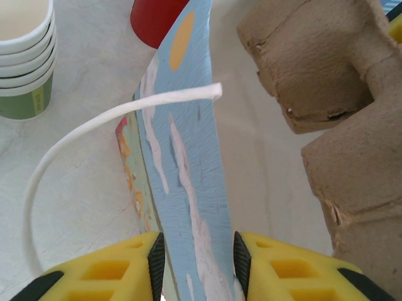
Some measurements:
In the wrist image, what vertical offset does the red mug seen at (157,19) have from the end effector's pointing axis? Up 3.5 inches
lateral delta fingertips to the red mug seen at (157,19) Left 2.3 inches
